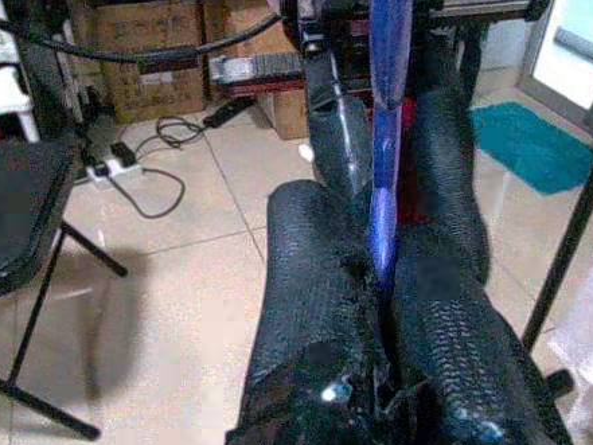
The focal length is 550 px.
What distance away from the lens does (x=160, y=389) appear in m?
1.04

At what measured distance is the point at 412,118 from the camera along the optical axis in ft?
0.46

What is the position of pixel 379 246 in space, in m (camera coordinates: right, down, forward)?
(0.013, 0.004, 0.082)

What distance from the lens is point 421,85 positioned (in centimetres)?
14.4

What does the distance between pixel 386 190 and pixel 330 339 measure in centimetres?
3.5

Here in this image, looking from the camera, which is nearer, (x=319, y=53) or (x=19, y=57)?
(x=319, y=53)

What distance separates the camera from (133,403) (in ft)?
3.37

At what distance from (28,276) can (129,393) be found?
1.105ft

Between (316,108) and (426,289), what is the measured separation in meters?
0.09

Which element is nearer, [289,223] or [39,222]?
[289,223]

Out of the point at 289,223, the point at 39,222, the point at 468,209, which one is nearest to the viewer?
the point at 289,223

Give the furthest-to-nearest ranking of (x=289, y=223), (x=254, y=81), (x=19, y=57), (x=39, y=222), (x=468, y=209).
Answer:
1. (x=19, y=57)
2. (x=39, y=222)
3. (x=254, y=81)
4. (x=468, y=209)
5. (x=289, y=223)

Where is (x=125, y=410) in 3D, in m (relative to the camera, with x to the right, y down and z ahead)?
(-0.306, 0.337, 1.019)

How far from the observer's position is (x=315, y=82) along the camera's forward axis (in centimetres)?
14.9

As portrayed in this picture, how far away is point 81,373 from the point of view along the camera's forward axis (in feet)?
3.54

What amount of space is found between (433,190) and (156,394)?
1.01 meters

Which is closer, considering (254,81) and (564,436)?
(564,436)

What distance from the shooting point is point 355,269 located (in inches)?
2.83

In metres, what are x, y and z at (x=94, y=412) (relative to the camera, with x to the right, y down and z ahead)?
(-0.361, 0.339, 1.020)

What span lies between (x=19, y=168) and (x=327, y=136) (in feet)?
3.10

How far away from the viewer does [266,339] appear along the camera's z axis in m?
0.06

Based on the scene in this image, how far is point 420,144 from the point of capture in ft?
0.44

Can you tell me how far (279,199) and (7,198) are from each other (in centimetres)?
91.9
